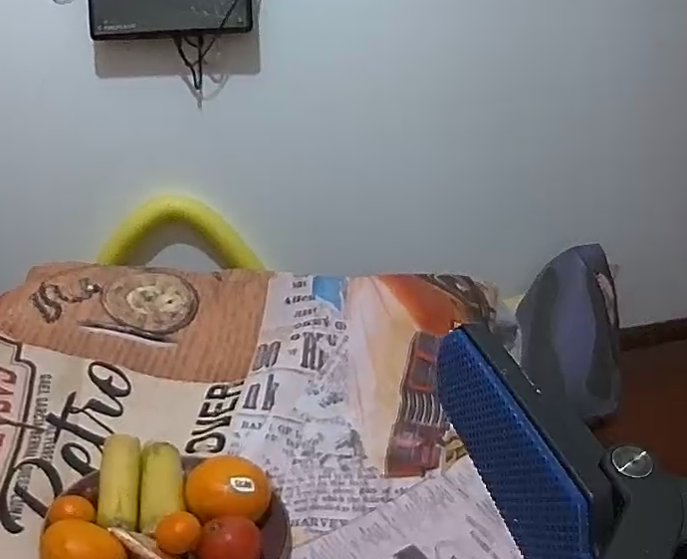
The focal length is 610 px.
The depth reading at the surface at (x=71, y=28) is 1.3 m.
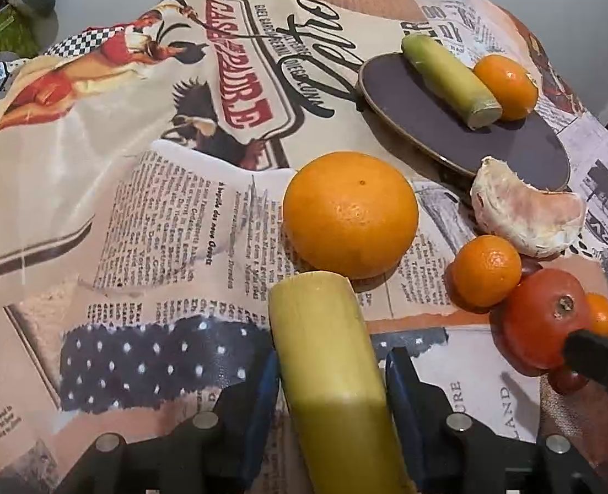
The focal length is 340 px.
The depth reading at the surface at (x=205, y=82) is 0.2 m.
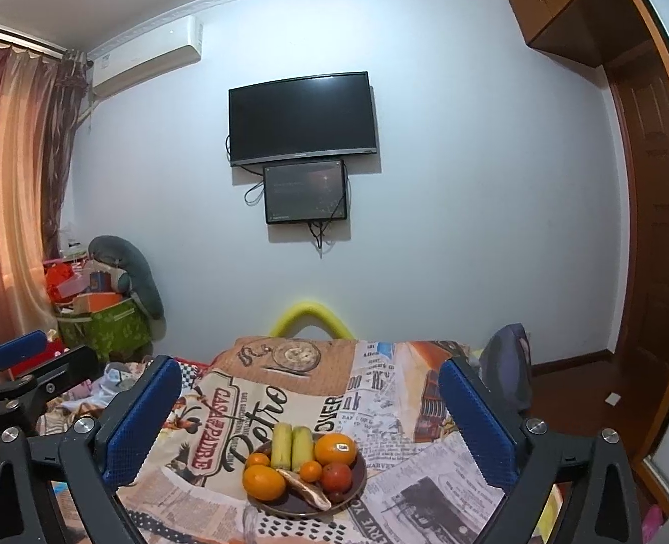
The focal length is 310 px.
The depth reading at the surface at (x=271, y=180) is 1.4 m.
